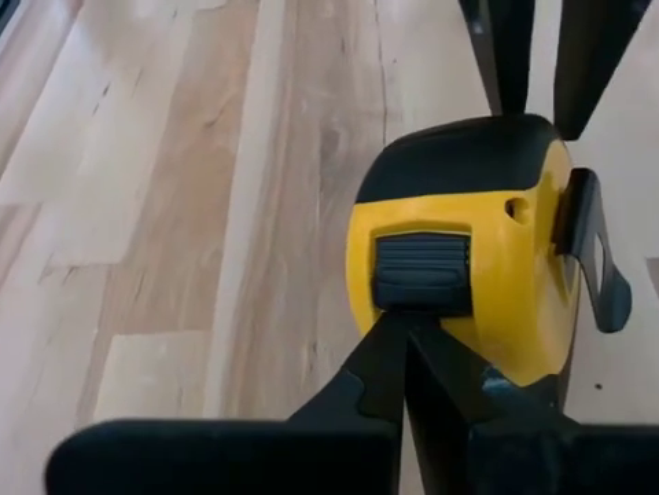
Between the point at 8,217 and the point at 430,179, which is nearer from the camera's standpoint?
the point at 430,179

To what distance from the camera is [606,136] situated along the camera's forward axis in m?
0.205

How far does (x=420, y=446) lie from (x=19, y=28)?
394mm

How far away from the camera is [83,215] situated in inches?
8.94

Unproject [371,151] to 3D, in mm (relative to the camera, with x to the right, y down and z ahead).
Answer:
(22, -48, 221)

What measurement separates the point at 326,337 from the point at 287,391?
0.025m

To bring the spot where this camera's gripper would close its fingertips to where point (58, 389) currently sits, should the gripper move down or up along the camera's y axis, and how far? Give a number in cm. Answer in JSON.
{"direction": "down", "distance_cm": 3.8}

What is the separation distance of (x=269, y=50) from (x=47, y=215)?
0.156 meters

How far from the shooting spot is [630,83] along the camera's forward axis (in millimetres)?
219

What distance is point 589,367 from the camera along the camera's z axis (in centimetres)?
15.4

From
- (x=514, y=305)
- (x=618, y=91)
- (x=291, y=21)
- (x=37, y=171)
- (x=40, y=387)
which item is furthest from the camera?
(x=291, y=21)

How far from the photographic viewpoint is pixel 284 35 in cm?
28.1

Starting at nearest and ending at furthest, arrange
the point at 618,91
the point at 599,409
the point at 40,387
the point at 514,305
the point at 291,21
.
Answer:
the point at 514,305, the point at 599,409, the point at 40,387, the point at 618,91, the point at 291,21

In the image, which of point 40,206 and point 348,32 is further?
point 348,32

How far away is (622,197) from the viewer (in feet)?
0.615

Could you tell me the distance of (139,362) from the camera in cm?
18.2

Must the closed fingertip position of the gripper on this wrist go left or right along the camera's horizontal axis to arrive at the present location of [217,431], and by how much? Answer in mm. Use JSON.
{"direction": "left", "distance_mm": 26}

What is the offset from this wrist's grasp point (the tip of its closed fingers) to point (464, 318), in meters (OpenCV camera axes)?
(0.012, -0.003, -0.013)

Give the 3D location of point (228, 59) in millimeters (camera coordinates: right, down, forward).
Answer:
(-62, -116, 276)

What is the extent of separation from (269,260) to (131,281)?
64mm

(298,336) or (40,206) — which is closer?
(298,336)

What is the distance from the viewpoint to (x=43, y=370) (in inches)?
7.34

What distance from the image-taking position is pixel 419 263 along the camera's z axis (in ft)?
0.325

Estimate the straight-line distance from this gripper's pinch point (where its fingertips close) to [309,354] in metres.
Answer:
0.073

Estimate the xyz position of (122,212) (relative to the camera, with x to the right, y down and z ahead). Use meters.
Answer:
(-0.102, -0.017, 0.225)

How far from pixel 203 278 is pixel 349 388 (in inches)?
5.72
